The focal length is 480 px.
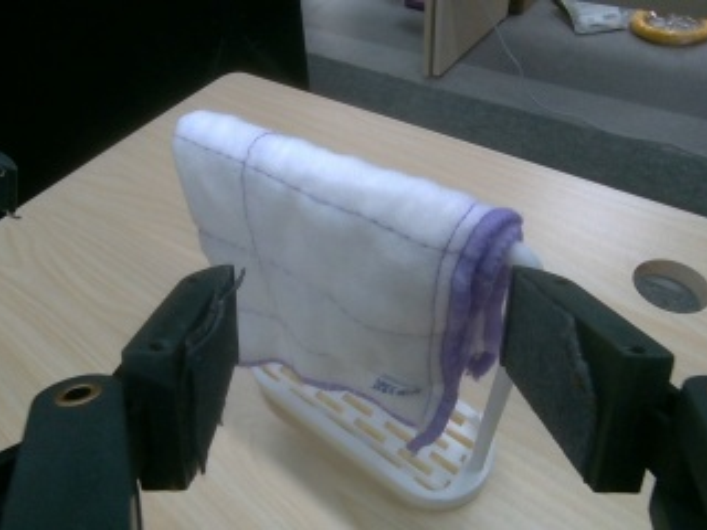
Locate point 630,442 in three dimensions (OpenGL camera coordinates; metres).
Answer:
(0.040, -0.026, -0.072)

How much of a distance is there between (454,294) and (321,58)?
1956 millimetres

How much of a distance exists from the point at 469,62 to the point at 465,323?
5.970 feet

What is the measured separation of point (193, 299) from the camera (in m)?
0.082

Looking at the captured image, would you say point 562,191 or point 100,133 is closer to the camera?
point 562,191

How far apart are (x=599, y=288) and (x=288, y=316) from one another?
0.252 meters

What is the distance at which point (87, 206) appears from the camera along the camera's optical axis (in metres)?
0.472

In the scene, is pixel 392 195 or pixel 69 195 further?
pixel 69 195

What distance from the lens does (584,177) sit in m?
1.339

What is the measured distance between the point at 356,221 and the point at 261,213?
0.142 feet

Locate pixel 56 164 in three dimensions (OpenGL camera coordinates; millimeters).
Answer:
(-735, 249, -1141)

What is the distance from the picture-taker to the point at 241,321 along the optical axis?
24.4cm

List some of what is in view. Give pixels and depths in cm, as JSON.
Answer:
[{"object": "white rack", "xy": [434, 478], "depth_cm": 27.1}]

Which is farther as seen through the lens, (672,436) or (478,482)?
(478,482)

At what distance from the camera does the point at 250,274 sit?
21.3 centimetres

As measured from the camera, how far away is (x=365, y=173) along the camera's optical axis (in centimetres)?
15.6

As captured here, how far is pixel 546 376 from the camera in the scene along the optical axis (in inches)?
3.48

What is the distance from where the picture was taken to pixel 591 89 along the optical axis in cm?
159.8
